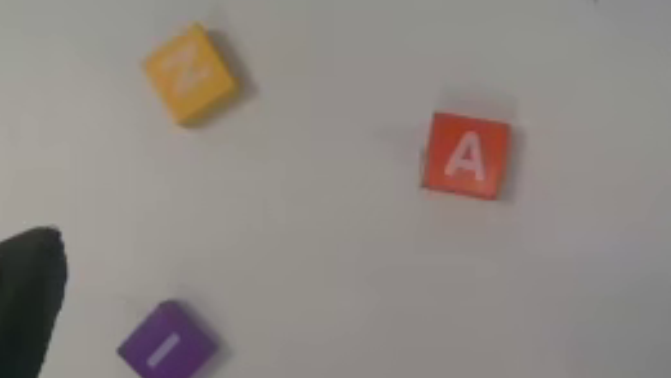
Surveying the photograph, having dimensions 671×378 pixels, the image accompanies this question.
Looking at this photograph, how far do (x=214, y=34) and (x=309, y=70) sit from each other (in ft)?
0.141

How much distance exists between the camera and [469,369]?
339 mm

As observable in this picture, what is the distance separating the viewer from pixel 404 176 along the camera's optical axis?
1.134 ft

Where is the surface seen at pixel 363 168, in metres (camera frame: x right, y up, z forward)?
(0.011, 0.008, 0.348)

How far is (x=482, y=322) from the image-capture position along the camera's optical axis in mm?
339

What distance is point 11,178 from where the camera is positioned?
1.192ft

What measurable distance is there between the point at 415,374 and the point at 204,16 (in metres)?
0.172

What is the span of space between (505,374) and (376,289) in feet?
0.206

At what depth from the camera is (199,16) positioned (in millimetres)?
358

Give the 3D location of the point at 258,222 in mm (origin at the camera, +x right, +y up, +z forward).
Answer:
(-32, -15, 351)

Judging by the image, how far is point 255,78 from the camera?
0.354 m

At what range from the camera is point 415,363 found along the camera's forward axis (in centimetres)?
34.1

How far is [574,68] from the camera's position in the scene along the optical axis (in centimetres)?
34.1

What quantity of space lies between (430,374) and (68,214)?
169 mm

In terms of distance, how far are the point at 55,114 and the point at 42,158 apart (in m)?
0.020

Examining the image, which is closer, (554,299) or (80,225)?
(554,299)

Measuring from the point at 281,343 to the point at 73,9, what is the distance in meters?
0.167

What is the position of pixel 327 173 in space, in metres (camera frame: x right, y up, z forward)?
(-0.003, 0.005, 0.349)

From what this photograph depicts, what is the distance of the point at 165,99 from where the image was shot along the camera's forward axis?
341mm
